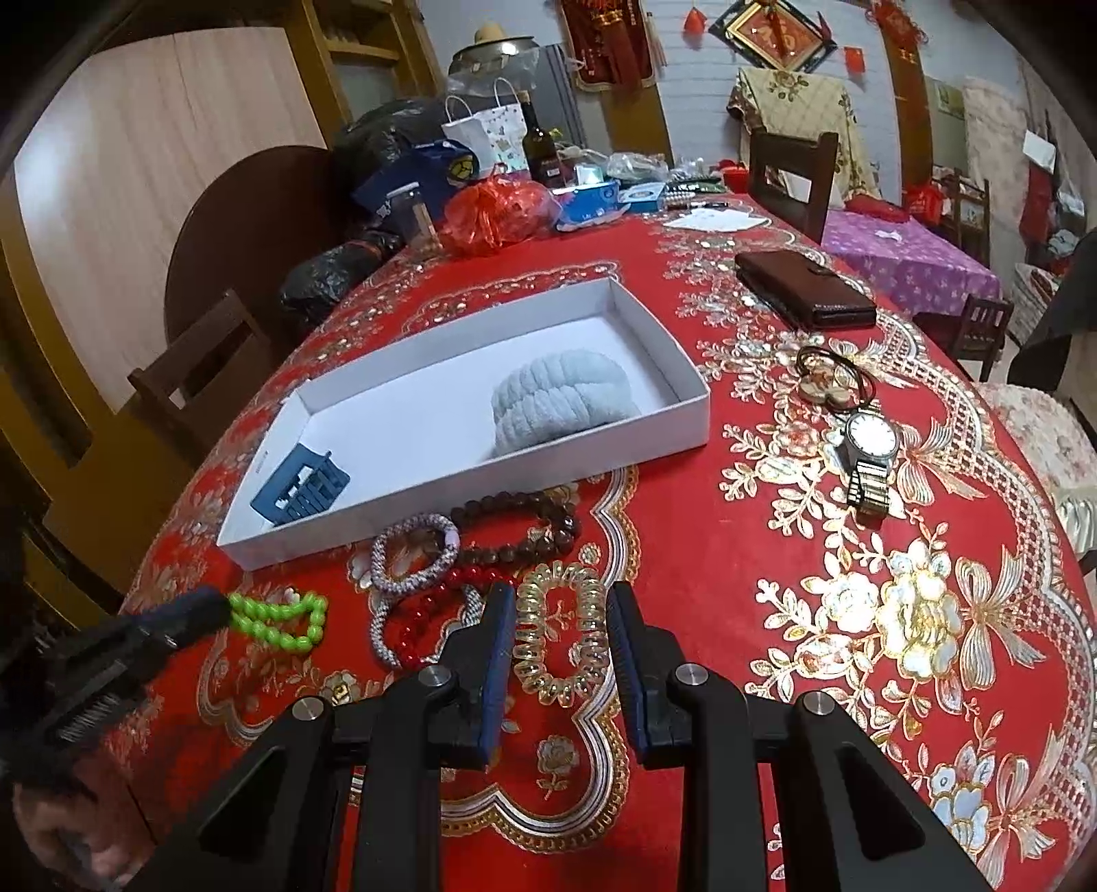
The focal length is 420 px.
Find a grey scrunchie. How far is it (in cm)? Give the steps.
Position in the image: (563, 405)
Edges: (493, 414), (626, 375)
Size in pixels = √((626 - 493)² + (414 - 375)²) = 139 px
Physical size ≈ 7.6 cm
Depth = focal length · physical size / size in pixels = 420 · 7.6 / 139 = 23.0 cm
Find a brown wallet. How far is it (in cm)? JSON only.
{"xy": [806, 289], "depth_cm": 29.7}
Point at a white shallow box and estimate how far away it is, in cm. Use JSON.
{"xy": [685, 411], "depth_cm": 20.7}
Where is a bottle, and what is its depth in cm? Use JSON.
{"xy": [541, 147], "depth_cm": 75.2}
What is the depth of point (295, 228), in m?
1.010
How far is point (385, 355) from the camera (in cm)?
36.9
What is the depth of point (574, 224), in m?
0.628
